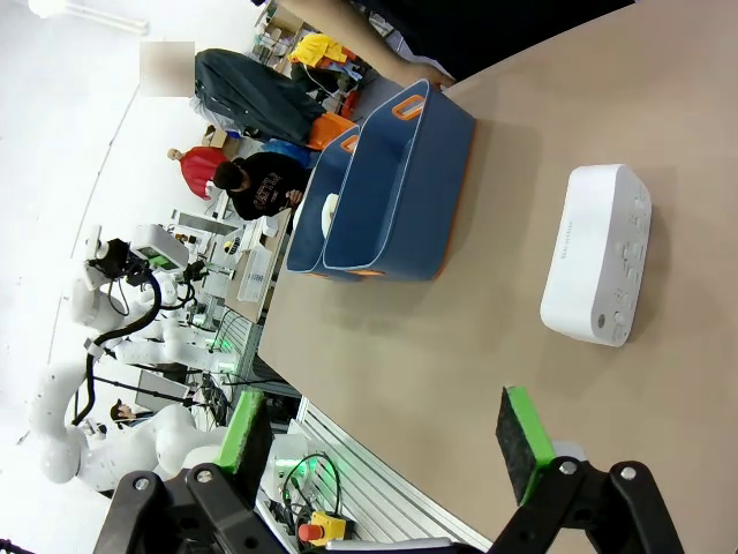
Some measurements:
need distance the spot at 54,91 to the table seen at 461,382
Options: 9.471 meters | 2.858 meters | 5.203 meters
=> 5.203 meters
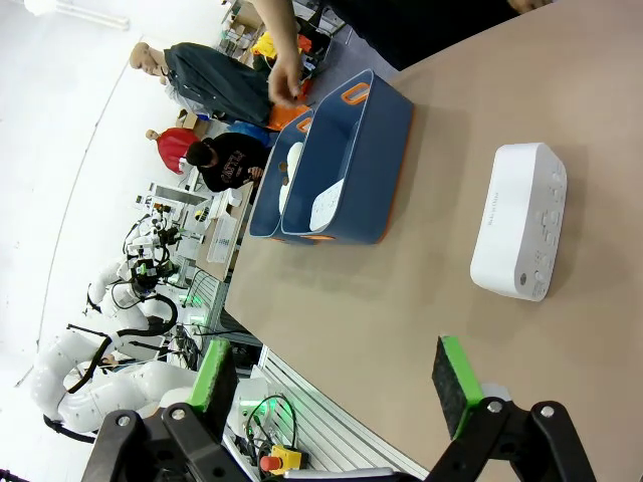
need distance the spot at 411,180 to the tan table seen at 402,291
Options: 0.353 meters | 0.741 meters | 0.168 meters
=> 0.168 meters
